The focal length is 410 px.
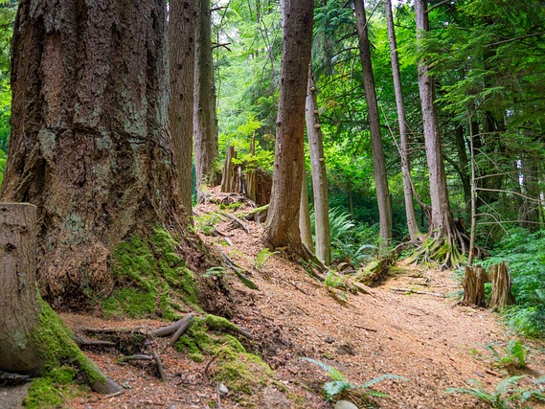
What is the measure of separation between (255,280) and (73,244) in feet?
8.30

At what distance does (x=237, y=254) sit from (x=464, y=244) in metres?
8.19

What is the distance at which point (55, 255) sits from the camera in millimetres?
2709

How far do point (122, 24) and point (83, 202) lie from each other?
1.40m

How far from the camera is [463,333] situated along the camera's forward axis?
6383mm

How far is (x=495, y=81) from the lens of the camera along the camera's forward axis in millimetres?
9414

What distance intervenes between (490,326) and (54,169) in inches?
269

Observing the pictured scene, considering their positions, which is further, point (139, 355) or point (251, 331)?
point (251, 331)

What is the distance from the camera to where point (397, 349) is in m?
4.57

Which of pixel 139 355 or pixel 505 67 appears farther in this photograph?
pixel 505 67

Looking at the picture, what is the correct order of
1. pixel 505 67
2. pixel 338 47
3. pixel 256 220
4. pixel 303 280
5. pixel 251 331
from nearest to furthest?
1. pixel 251 331
2. pixel 303 280
3. pixel 256 220
4. pixel 505 67
5. pixel 338 47

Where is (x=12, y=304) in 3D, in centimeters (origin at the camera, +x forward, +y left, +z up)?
(188, 119, -46)

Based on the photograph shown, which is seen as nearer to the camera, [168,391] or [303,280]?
[168,391]

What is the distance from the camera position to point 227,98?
63.4 feet

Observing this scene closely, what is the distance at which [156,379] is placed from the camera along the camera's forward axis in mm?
2335

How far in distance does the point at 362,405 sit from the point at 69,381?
6.35 ft

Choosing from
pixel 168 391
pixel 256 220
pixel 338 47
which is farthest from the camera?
pixel 338 47

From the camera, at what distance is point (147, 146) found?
10.5ft

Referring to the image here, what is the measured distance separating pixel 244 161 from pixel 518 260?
19.3ft

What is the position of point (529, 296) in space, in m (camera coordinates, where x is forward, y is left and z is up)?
(6.73, -4.17, -1.50)

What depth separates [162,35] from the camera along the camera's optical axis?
340cm

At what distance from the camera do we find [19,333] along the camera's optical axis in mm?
1904

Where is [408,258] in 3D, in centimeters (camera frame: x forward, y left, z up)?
(1183, -390, -154)
